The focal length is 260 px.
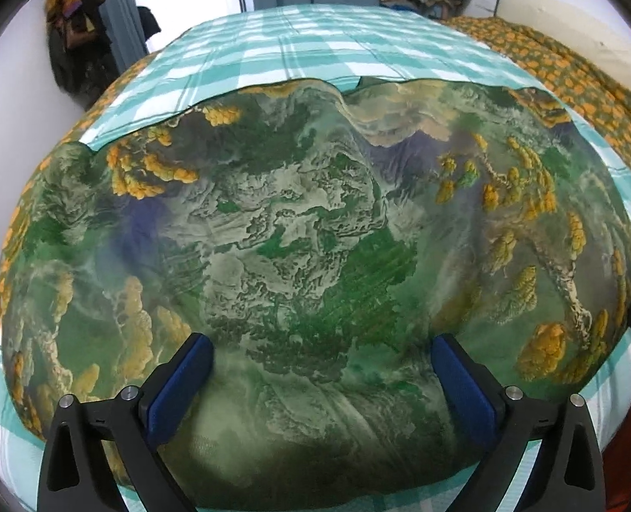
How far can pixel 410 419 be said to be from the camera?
8.4 centimetres

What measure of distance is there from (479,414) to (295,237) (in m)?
0.106

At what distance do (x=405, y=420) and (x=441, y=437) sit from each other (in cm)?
1.8

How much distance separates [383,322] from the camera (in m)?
0.108

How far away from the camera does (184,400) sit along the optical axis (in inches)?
2.99

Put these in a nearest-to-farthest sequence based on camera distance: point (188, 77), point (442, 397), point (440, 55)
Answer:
1. point (442, 397)
2. point (188, 77)
3. point (440, 55)

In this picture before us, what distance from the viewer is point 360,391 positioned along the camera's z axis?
93 mm

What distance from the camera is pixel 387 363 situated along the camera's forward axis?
100mm

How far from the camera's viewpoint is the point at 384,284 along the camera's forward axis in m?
0.114

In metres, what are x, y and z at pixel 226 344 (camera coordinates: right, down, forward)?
(-0.038, 0.038, 0.104)

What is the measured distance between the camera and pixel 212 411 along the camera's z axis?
8.7cm

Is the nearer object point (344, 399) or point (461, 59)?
point (344, 399)

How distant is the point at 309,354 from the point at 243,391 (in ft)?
0.104

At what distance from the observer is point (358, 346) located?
0.339 feet

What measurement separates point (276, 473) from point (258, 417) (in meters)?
0.024

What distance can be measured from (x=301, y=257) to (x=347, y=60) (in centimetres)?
40.2

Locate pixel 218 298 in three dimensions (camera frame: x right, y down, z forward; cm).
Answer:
(-4.4, 1.9, 11.4)

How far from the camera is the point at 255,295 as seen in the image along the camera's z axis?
11.3cm

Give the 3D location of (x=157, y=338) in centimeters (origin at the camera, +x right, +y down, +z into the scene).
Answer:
(-7.4, 3.8, 10.3)

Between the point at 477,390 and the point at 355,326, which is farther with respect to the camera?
the point at 355,326

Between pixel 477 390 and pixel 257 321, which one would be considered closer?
pixel 477 390

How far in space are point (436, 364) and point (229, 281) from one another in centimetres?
9.9

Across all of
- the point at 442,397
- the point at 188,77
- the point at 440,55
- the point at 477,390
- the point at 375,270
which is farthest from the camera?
the point at 440,55
